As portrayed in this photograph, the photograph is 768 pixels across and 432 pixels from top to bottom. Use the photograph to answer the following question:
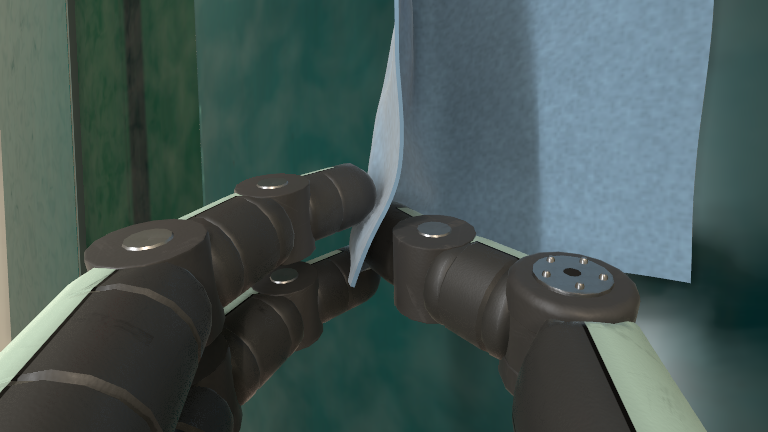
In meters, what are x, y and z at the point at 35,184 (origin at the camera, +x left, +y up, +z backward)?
(0.528, 0.048, -0.663)

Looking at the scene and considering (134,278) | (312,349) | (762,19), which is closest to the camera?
(134,278)

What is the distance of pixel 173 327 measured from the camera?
0.071 meters

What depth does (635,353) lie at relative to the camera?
74mm

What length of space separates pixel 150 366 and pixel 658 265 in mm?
161

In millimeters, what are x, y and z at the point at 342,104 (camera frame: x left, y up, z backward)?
(24, 65, -254)

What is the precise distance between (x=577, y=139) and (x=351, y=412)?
0.195m

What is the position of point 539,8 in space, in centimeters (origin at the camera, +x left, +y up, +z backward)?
(-6.4, 8.6, -18.1)

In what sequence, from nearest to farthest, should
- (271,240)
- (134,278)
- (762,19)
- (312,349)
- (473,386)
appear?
(134,278), (271,240), (762,19), (473,386), (312,349)

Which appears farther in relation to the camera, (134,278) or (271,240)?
(271,240)

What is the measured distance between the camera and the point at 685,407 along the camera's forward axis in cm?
6.6

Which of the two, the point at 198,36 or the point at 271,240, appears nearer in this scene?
the point at 271,240

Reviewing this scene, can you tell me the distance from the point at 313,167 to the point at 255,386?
0.576 ft

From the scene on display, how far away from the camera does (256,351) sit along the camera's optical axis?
11.3cm

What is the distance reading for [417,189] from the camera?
19.3 cm

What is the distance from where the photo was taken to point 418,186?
0.194 metres

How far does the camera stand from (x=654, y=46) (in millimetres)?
155

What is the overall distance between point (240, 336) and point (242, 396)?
15mm

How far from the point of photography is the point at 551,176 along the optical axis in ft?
0.590

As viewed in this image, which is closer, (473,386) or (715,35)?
(715,35)

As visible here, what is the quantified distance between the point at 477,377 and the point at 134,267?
0.168 meters

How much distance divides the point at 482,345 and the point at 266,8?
27.5cm

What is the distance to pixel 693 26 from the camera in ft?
0.485
